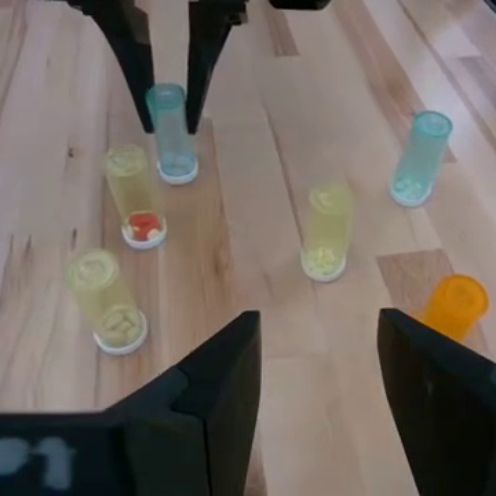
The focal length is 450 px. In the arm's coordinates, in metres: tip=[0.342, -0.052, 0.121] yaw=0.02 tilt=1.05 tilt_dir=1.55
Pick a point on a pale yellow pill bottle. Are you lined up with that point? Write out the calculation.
Pale yellow pill bottle: pixel (105, 298)
Going straight down, the gripper lands at: (291, 467)
Offset right in the image ~ -0.084 m
Offset up in the image ~ 0.054 m
Image right, in the arm's axes = (cos(yaw), sin(yaw)) = (cos(0.02), sin(0.02)) = (1.000, 0.020)
Image up, in the arm's axes = (-sin(yaw), cos(yaw)) = (-0.020, 1.000)
Move = offset right * image right + offset up * image up = -0.084 * (1.000, 0.020) + 0.054 * (-0.020, 1.000) = (-0.085, 0.052) m
New position = tip + move = (0.342, -0.052) + (-0.085, 0.052) = (0.257, 0.000) m
Length of the move = sqrt((-0.085)**2 + 0.052**2) = 0.100 m
Lined up (within 0.02 m)? 0.100 >= 0.02, so no
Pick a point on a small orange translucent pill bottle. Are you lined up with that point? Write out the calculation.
Small orange translucent pill bottle: pixel (456, 305)
Going straight down, the gripper lands at: (291, 467)
Offset right in the image ~ 0.068 m
Offset up in the image ~ 0.050 m
Image right, in the arm's axes = (cos(yaw), sin(yaw)) = (cos(0.02), sin(0.02)) = (1.000, 0.020)
Image up, in the arm's axes = (-sin(yaw), cos(yaw)) = (-0.020, 1.000)
Move = offset right * image right + offset up * image up = 0.068 * (1.000, 0.020) + 0.050 * (-0.020, 1.000) = (0.067, 0.051) m
New position = tip + move = (0.342, -0.052) + (0.067, 0.051) = (0.409, -0.001) m
Length of the move = sqrt(0.067**2 + 0.051**2) = 0.084 m
Lined up (within 0.02 m)? 0.084 >= 0.02, so no
